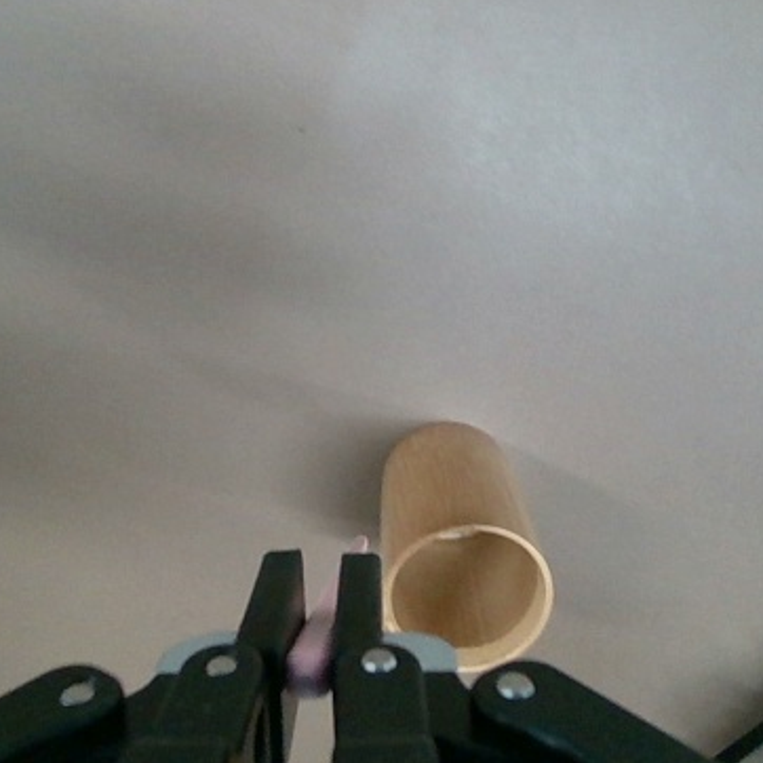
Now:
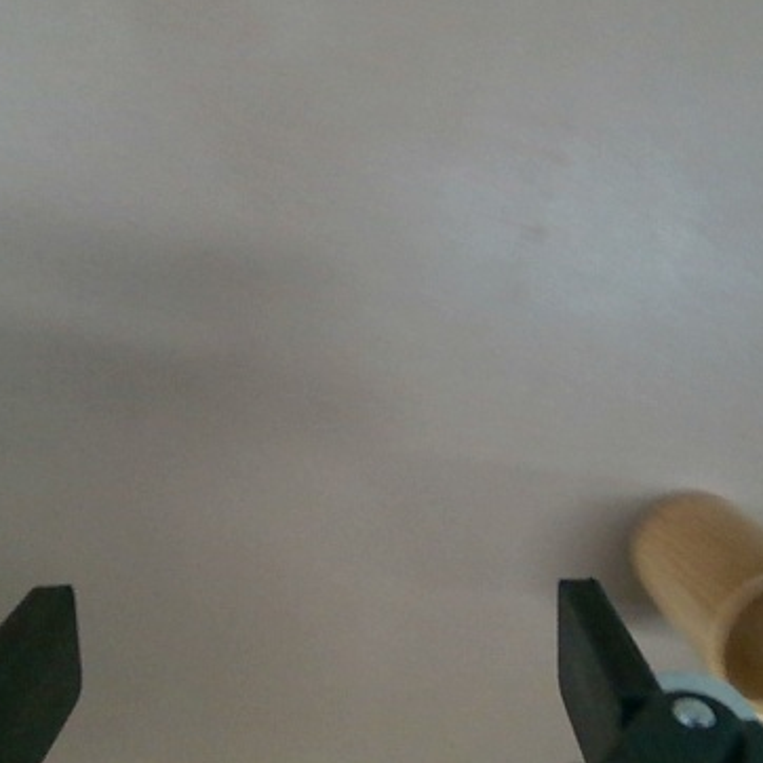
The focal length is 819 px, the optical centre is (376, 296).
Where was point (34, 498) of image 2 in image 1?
out of view
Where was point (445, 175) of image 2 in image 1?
[212, 47]
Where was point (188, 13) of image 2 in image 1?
out of view
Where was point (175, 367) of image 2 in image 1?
out of view
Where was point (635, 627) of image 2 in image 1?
[377, 549]
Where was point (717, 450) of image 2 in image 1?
[482, 384]
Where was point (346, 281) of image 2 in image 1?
[95, 153]
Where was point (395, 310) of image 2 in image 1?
[147, 192]
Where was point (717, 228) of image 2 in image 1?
[512, 145]
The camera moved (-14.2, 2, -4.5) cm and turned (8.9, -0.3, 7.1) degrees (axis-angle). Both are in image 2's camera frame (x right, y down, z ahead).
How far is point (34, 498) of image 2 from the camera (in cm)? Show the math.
Match in image 1: out of view, so can't triangulate
Estimated depth ≈ 52.2 cm
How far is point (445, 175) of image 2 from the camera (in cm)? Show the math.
Match in image 1: (212, 47)
Lens distortion: small
Corrected for the turn = (212, 47) rotated by (-8.9, 0.3, -7.1) degrees = (201, 201)
Disparity in x = 201 - 445 = -244 px
Pixels from centre = 201 - 376 = -175 px
Depth = (focal length × move right - pixels from centre × move ahead) / disparity = (819 × (-14.2) - (-175) × (-4.5)) / (-244) = (-11629.8 - 787.5) / (-244) = -12417.3 / (-244) = 50.9 cm
